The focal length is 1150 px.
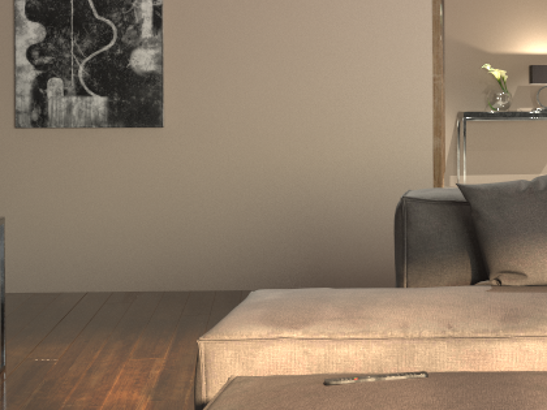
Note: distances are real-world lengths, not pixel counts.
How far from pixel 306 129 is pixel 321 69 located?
323mm

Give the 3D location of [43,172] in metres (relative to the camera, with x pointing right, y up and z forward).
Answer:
(-1.16, 0.18, 6.31)

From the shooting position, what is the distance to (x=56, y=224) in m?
6.33

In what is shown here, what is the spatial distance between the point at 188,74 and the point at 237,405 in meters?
4.00

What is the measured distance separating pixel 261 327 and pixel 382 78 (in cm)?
311

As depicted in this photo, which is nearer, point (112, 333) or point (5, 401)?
point (5, 401)

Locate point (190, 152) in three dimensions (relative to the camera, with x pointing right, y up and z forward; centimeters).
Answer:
(-42, 28, 619)

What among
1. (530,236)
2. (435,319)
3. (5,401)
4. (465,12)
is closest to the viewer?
(435,319)

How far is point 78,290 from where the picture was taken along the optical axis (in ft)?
20.8

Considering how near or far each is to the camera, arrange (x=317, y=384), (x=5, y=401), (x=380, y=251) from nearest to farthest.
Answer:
(x=317, y=384), (x=5, y=401), (x=380, y=251)

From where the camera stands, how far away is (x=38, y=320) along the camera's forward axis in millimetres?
5558

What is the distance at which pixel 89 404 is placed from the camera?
4009 mm

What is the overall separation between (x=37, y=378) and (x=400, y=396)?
2.52 m

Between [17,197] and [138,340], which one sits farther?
[17,197]

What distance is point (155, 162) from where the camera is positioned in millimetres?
6221

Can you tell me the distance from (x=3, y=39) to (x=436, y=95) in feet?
7.46

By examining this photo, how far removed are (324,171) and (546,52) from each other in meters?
7.67

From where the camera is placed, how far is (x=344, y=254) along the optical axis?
20.0 feet

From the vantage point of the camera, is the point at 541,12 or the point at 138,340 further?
the point at 541,12

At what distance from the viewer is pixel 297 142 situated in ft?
20.0

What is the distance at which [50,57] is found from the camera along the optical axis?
6.23m

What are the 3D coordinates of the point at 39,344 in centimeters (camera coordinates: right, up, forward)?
(-93, -56, 503)

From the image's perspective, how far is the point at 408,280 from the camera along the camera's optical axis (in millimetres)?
3733
